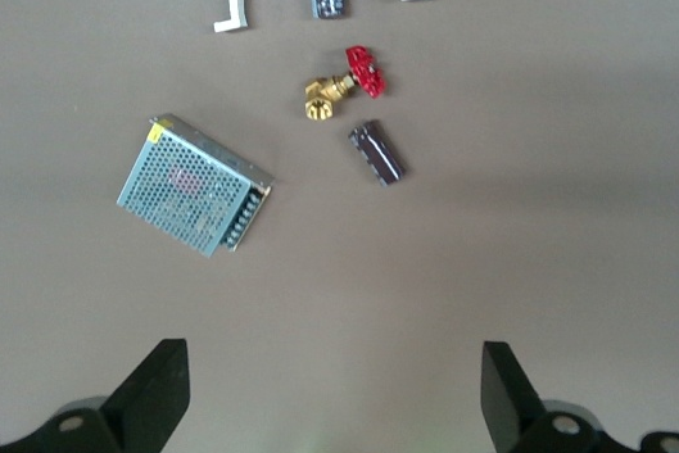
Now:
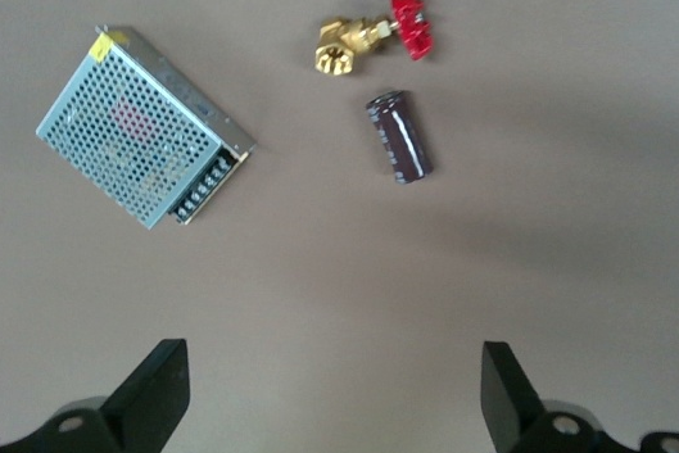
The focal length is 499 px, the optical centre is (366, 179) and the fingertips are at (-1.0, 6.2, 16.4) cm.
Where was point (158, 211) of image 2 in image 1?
[213, 242]
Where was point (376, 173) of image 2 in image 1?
[366, 184]
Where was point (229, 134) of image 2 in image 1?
[254, 176]
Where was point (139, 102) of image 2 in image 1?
[187, 165]
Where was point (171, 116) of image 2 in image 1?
[212, 171]
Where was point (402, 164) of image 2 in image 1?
[383, 172]
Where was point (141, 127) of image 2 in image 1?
[192, 183]
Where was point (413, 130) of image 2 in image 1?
[386, 146]
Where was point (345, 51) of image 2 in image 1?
[325, 102]
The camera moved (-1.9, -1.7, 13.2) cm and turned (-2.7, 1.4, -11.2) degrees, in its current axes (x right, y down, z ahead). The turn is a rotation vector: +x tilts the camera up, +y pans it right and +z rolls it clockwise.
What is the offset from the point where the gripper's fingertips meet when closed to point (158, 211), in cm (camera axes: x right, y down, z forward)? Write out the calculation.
In image 1: (213, 242)
Lens distortion: small
With the camera's turn undone = (213, 242) rotated by (2.7, -1.4, 11.2) degrees = (193, 187)
Parallax in x = 193 - 158 = 35 px
Pixels from centre = 193 - 366 = -173 px
Depth = (focal length · move right - pixels from centre · move ahead) / parallax = (499 · (-1.9) - (-173) · 13.2) / 35 = (-948.1 - (-2283.6)) / 35 = 1335.5 / 35 = 38.2 cm
Right of the camera = (x - centre x) · depth / focal length = (158 - 366) · 38.2 / 499 = -15.9 cm
Down from the camera = (y - centre y) · depth / focal length = (211 - 179) · 38.2 / 499 = 2.4 cm
Offset = (right, down, depth) - fingertips = (-15.9, 2.4, 38.2) - (-1.0, 6.2, 16.4) = (-14.9, -3.8, 21.8) cm
Between the fingers? no
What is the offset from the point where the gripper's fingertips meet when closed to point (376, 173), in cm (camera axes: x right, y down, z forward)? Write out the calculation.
In image 1: (366, 184)
Lens distortion: small
With the camera's turn undone = (366, 184) rotated by (2.7, -1.4, 11.2) degrees = (355, 159)
Parallax in x = 355 - 376 = -21 px
Pixels from centre = 355 - 366 = -11 px
Depth = (focal length · move right - pixels from centre · move ahead) / parallax = (499 · (-1.9) - (-11) · 13.2) / (-21) = (-948.1 - (-145.2)) / (-21) = -802.9 / (-21) = 38.2 cm
Right of the camera = (x - centre x) · depth / focal length = (376 - 366) · 38.2 / 499 = 0.8 cm
Down from the camera = (y - centre y) · depth / focal length = (173 - 179) · 38.2 / 499 = -0.5 cm
Offset = (right, down, depth) - fingertips = (0.8, -0.5, 38.2) - (-1.0, 6.2, 16.4) = (1.8, -6.7, 21.8) cm
Between the fingers? no
